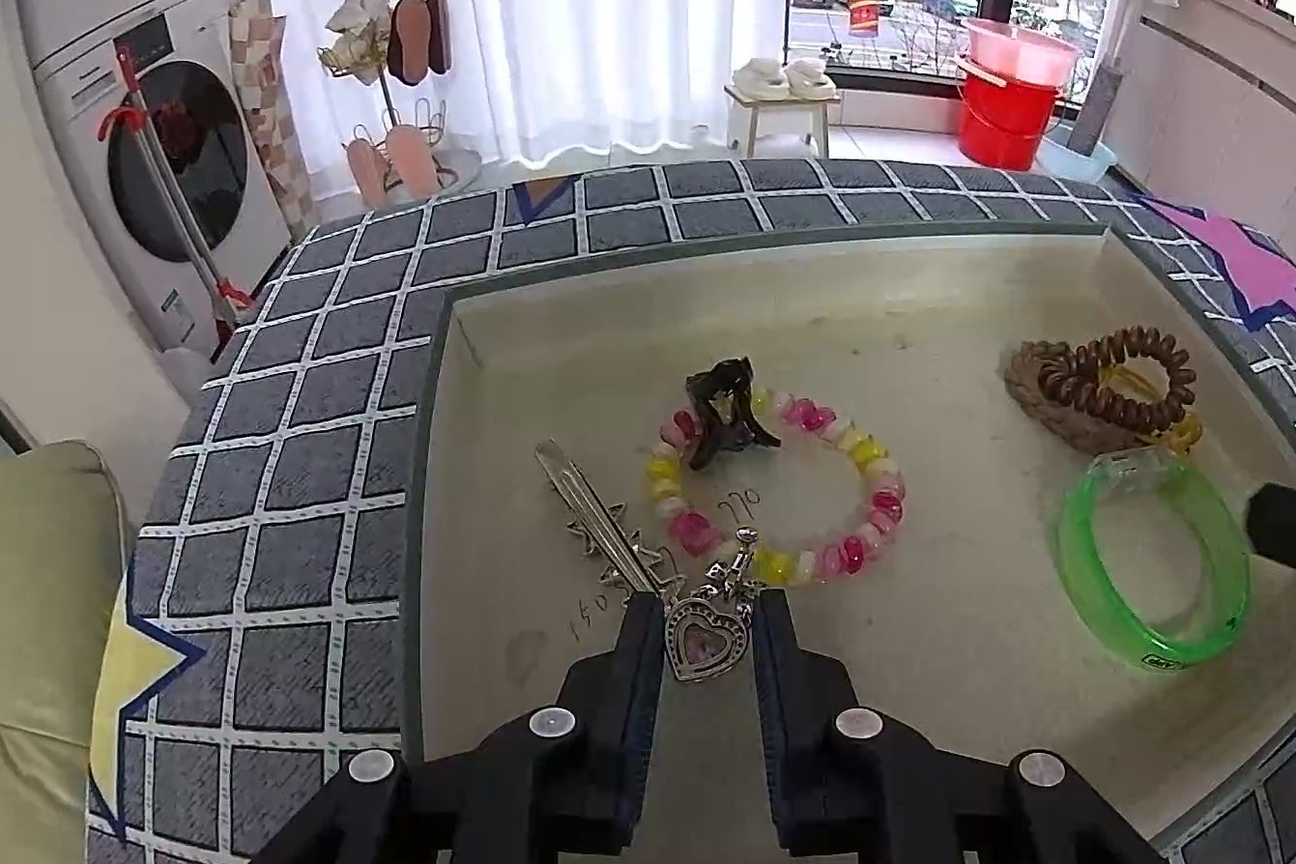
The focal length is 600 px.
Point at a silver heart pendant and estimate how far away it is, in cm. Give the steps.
Position in the image: (706, 639)
Edge pixels: (700, 596), (713, 675)
Span in the image = √((713 - 700)² + (675 - 596)²) = 80 px
True span ≈ 2.0 cm
Distance from the camera = focal length × true span / span in the image = 600 × 2.0 / 80 = 15.0 cm
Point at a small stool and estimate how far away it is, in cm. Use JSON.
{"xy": [734, 94], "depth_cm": 137.3}
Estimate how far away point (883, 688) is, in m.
0.133
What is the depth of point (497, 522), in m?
0.162
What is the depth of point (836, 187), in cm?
28.9
